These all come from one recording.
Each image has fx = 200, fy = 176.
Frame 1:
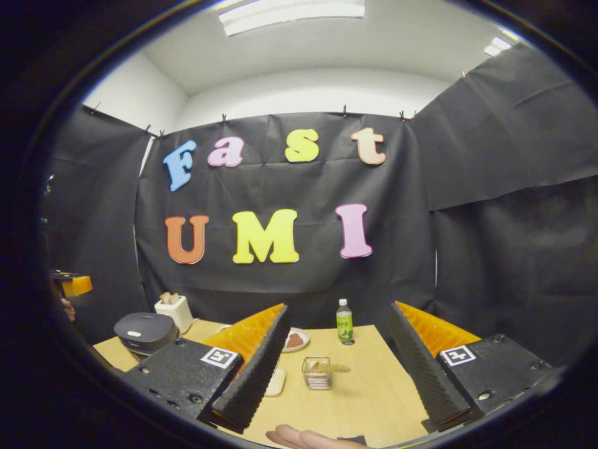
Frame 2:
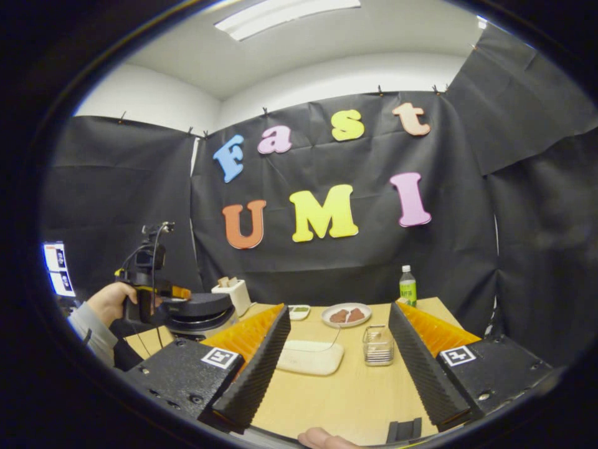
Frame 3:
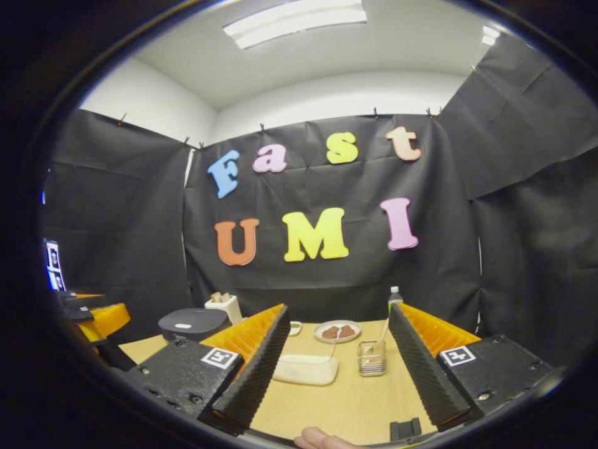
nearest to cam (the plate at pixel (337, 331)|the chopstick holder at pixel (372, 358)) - The chopstick holder
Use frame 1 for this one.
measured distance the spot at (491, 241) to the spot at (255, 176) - 123 cm
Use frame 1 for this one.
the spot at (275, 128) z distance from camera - 112 cm
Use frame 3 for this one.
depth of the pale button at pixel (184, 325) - 43 cm
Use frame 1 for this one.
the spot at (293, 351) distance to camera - 64 cm
